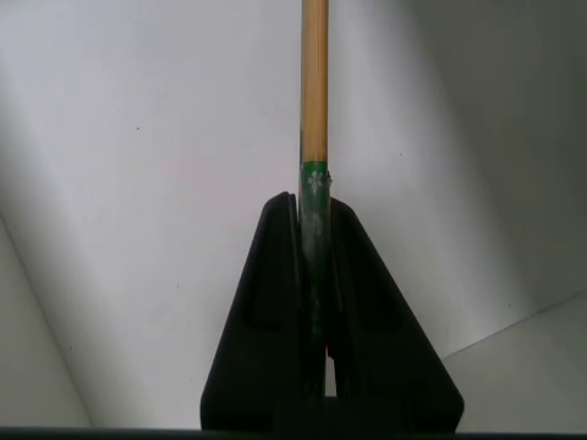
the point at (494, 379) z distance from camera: 20.6 cm
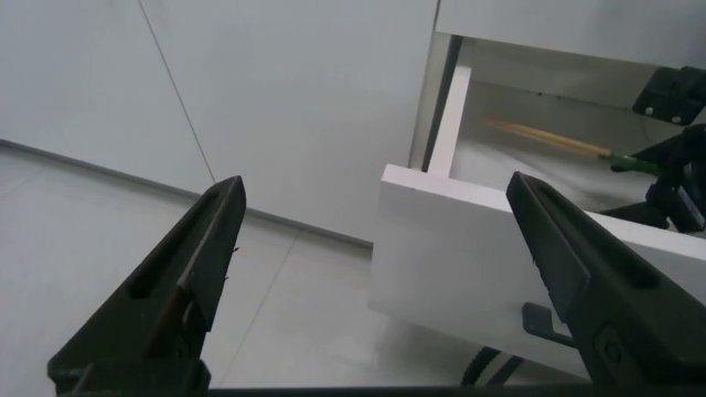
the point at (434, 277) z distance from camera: 31.5 cm
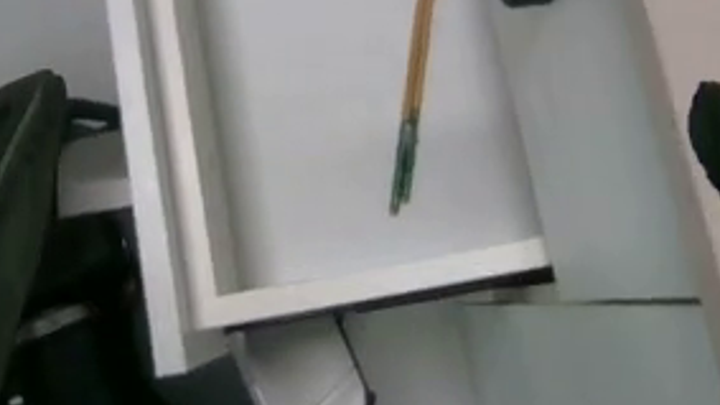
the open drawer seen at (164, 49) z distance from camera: 54.2 cm
